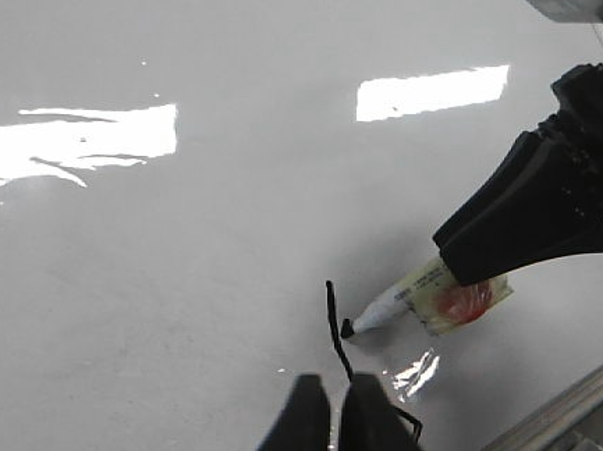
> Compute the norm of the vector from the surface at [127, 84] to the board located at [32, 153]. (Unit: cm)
Around 5.9 cm.
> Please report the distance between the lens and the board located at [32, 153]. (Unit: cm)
The board located at [32, 153] sits about 28.2 cm away.
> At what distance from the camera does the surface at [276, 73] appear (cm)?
Depth: 37.7 cm.
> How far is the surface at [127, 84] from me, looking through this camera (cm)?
32.0 cm.
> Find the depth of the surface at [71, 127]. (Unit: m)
The surface at [71, 127] sits about 0.296 m away.
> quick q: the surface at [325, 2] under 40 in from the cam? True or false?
True
